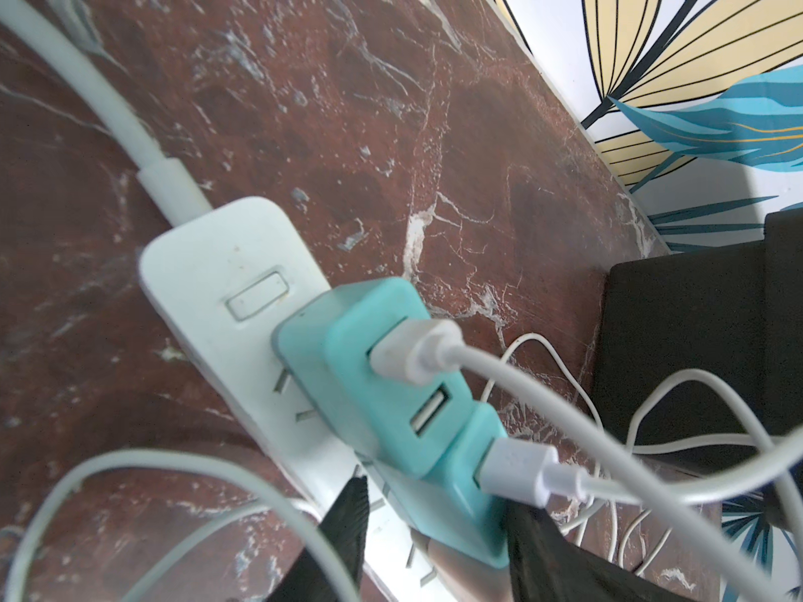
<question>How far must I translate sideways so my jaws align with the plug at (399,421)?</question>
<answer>8 millimeters to the left, approximately.</answer>
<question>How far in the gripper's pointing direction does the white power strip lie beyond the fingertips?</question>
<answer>24 millimeters.</answer>
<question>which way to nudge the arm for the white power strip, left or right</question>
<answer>That's left.</answer>
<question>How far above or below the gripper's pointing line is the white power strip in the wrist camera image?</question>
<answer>52 millimeters up.</answer>
